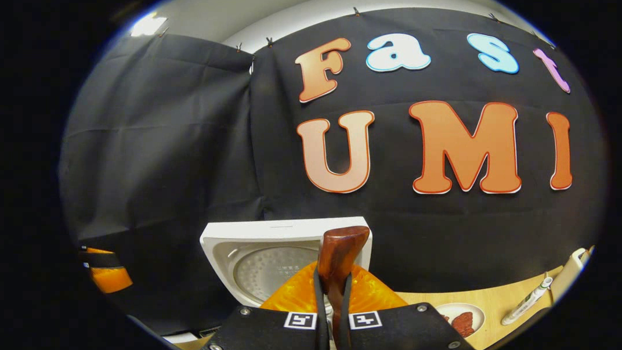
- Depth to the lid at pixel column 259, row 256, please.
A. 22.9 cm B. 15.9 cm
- A
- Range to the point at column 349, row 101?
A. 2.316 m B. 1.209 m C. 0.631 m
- C
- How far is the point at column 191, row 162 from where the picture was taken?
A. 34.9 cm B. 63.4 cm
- B
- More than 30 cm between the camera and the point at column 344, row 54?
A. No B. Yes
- B
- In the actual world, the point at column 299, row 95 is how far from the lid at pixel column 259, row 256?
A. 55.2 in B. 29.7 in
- B
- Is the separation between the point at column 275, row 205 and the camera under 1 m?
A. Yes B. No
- A
